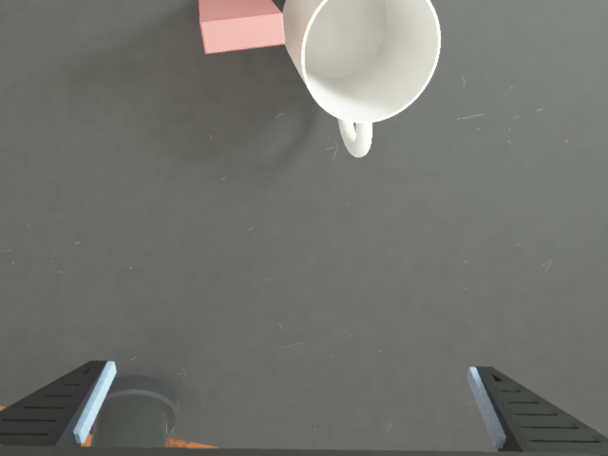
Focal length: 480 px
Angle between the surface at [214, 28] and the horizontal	0°
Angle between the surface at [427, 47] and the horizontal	89°
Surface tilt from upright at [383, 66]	2°
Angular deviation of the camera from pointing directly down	35°
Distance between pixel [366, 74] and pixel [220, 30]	0.12 m
